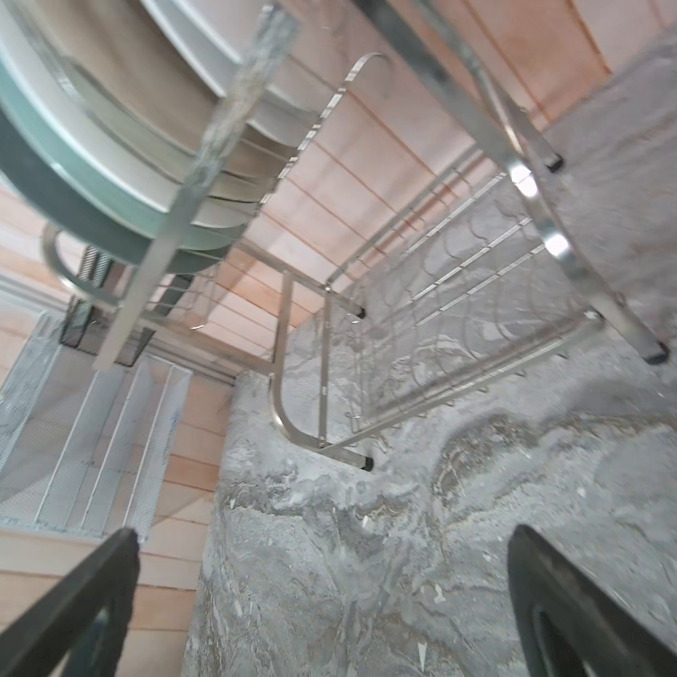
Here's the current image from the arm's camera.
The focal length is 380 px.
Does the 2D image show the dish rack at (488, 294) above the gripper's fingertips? Yes
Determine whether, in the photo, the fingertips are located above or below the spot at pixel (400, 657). Above
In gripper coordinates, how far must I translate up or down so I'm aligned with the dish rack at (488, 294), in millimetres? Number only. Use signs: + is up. -66
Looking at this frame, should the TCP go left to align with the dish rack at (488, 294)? No
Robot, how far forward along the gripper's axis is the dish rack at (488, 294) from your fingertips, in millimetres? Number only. 342
